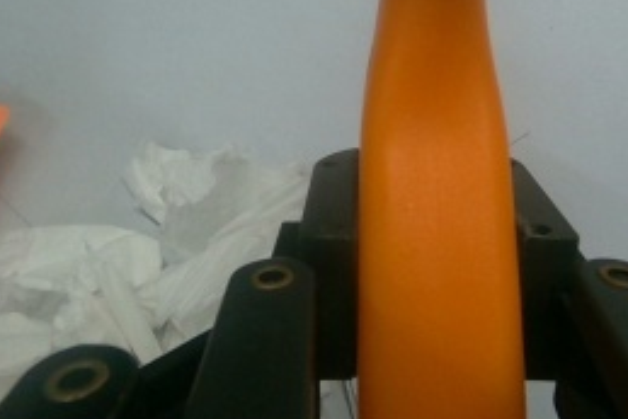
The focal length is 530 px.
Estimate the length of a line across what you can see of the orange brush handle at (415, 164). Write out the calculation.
Real size ≈ 2.3 cm
Opposite edges: (362, 164), (507, 164)
Size in pixels = 507 - 362 = 145 px
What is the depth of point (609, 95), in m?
0.21
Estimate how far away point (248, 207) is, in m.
0.17
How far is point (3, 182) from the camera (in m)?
0.22
